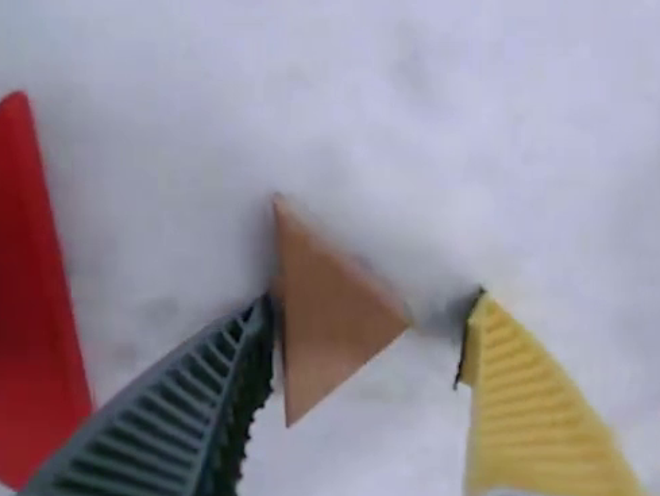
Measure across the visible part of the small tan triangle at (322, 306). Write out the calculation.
Real size ~ 2.2 cm
Opposite edges: (279, 311), (397, 298)
Apparent size = sqrt((397 - 279)**2 + (311 - 298)**2) = 119 px
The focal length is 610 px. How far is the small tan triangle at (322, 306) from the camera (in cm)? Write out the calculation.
Distance = focal length * real size / apparent size = 610 * 2.2 / 119 = 11.3 cm
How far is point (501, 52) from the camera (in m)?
0.099
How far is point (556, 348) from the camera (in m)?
0.120
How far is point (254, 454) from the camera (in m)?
0.131
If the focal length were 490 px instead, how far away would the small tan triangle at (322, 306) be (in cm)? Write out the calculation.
Distance = focal length * real size / apparent size = 490 * 2.2 / 119 = 9.1 cm
